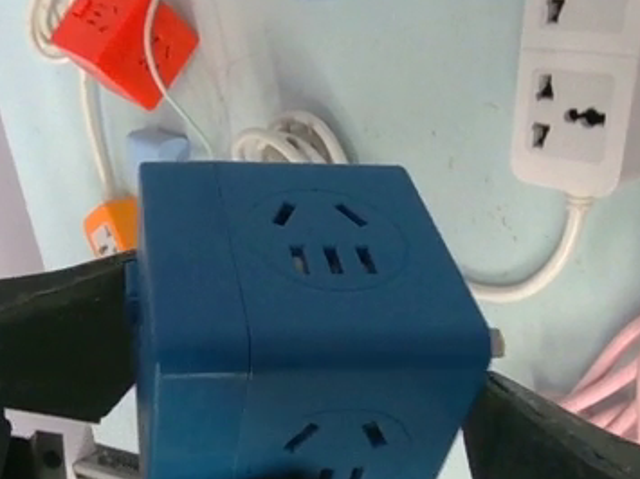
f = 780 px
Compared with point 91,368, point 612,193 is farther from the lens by 13 centimeters.
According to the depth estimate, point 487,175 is 40 centimeters from the camera.
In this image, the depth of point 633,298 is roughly 36 centimeters.
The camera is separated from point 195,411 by 13 centimeters.
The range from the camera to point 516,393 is 13 centimeters.
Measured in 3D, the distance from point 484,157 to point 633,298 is 10 centimeters.
